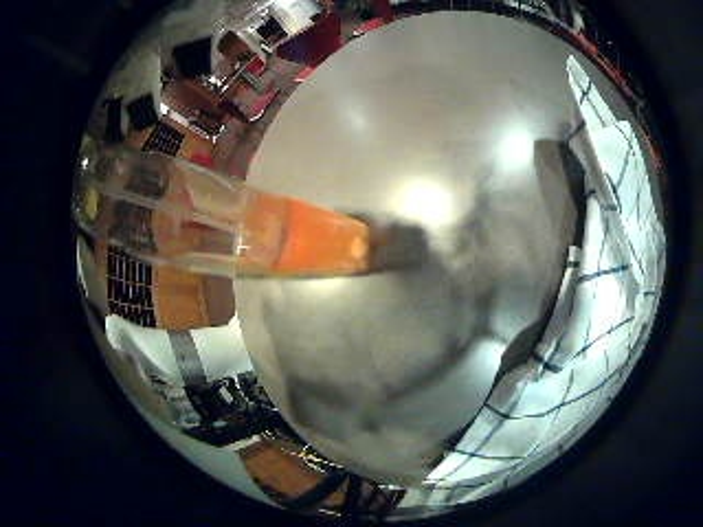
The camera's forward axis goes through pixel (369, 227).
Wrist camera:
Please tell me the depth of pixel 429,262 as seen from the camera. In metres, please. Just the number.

0.10

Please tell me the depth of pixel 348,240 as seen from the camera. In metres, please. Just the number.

0.09

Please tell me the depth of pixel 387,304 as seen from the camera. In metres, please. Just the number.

0.10

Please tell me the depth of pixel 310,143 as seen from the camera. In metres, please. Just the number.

0.17

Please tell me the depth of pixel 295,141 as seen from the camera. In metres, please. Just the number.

0.18

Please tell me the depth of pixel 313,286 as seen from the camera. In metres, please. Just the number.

0.13

